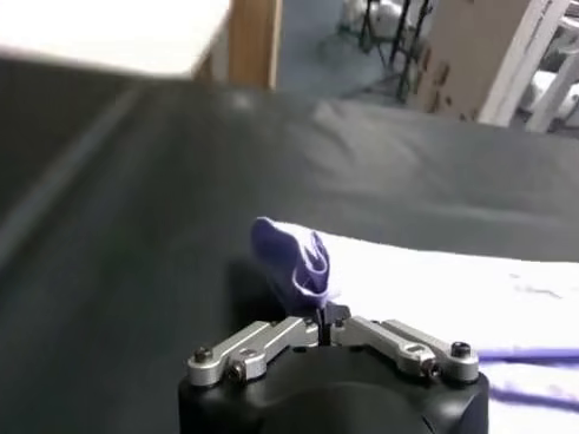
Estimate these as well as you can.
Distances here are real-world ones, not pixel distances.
Q: Based on this photo, what's the distance between the spot at pixel column 548, row 326 and the spot at pixel column 441, row 241?
A: 10.6 centimeters
Q: How much farther into the scene does the spot at pixel column 117, row 31 lie than the spot at pixel column 229, row 119?
A: 19.1 centimeters
Q: distance camera the spot at pixel column 285, row 87
A: 245.0 centimeters
Q: Can you tell how far the spot at pixel column 550, row 156 is from the camera?
A: 47.6 centimeters
Q: How far would I have to move to get from the spot at pixel column 285, row 87 to the spot at pixel column 229, row 119 in a straight line?
A: 212.3 centimeters
Q: What's the depth of the spot at pixel column 548, row 326 in this frame?
A: 25.5 centimeters
Q: Which is farther from the spot the photo was taken from, the spot at pixel column 363, row 91 or the spot at pixel column 441, row 241?
A: the spot at pixel column 363, row 91
